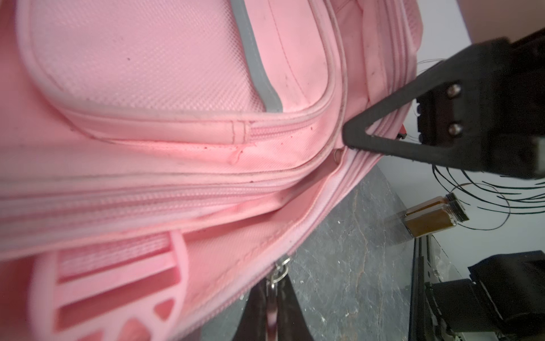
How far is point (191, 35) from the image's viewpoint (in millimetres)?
92

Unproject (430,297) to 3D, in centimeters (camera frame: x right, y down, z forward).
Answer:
(25.1, 18.5, 29.9)

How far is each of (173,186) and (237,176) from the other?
0.089 feet

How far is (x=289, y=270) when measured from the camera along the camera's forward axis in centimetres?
17.8

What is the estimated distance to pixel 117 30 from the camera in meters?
0.075

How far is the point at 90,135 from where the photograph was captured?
0.063 meters

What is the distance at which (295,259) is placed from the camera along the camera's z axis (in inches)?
7.44

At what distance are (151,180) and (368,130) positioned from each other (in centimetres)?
12.2

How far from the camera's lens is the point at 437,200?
16.93 inches

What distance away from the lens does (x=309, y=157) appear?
0.120 metres

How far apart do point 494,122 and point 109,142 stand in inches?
7.12

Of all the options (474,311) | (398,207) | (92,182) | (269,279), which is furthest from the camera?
(398,207)

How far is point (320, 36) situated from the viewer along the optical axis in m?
0.146

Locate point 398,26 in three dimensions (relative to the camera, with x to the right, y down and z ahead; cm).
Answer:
(8.6, -9.2, 12.8)

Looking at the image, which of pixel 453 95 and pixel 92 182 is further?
pixel 453 95

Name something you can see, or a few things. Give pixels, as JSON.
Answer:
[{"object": "zipper", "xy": [206, 200]}]

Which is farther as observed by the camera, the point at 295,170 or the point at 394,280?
the point at 394,280

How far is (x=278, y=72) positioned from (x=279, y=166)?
0.176ft
